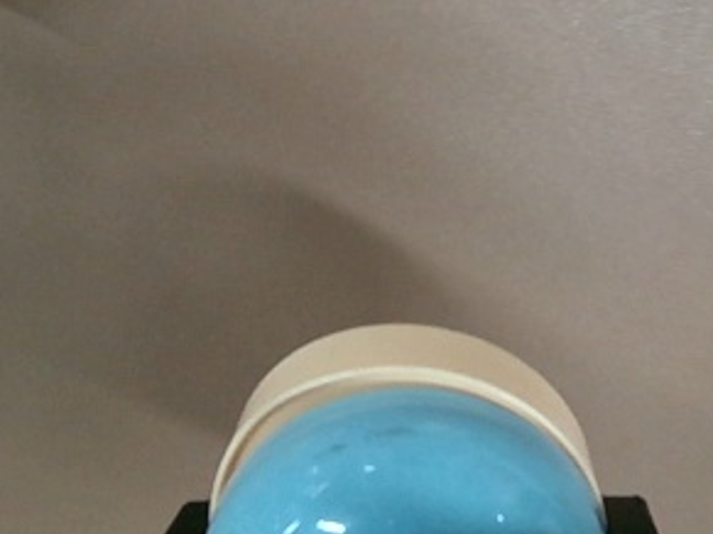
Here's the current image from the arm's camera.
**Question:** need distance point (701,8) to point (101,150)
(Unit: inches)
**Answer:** It's about 5.7 inches.

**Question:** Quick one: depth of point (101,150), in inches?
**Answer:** Depth: 9.1 inches.

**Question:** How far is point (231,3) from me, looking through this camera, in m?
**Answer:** Its depth is about 0.220 metres.

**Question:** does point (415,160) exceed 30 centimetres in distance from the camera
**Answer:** no

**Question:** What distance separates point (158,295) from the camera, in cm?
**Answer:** 23.9 centimetres.

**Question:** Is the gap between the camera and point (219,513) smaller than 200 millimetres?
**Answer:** yes

